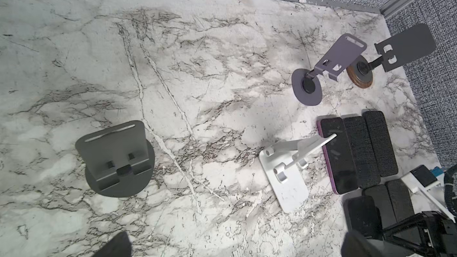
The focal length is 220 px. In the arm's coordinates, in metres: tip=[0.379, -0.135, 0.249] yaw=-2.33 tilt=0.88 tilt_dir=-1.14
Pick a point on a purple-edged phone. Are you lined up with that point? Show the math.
Purple-edged phone: pixel (338, 154)
Where the gripper would land, going straight down: (163, 214)
Offset right in the picture ≈ 0.336 m
Offset up in the picture ≈ 0.099 m
Picture right, in the arm's axes = (cos(yaw), sin(yaw)) = (cos(-2.33), sin(-2.33)) = (-0.688, -0.725)
Picture up, in the arm's axes = (-sin(yaw), cos(yaw)) = (0.725, -0.688)
Move = offset right · picture right + offset up · picture up = 0.336 · (-0.688, -0.725) + 0.099 · (0.725, -0.688) = (-0.159, -0.312) m
Goal = tip + move = (0.379, -0.135) + (-0.159, -0.312) = (0.220, -0.447) m
Distance to move = √((-0.159)² + (-0.312)²) = 0.350 m
Lined up (within 0.02 m)? 0.350 ≥ 0.02, so no
